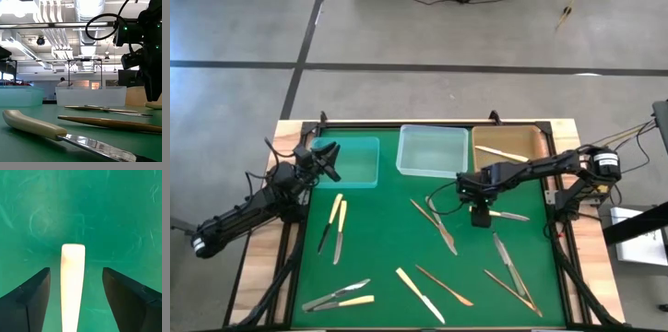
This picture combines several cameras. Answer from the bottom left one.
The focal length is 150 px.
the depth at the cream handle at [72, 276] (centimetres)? The camera is 12 centimetres from the cream handle at [72, 276].
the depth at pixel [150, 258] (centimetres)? The camera is 13 centimetres from pixel [150, 258].
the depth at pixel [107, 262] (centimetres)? The camera is 13 centimetres from pixel [107, 262].
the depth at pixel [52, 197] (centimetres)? The camera is 12 centimetres from pixel [52, 197].
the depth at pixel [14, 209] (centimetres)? The camera is 12 centimetres from pixel [14, 209].
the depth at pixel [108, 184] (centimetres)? The camera is 12 centimetres from pixel [108, 184].
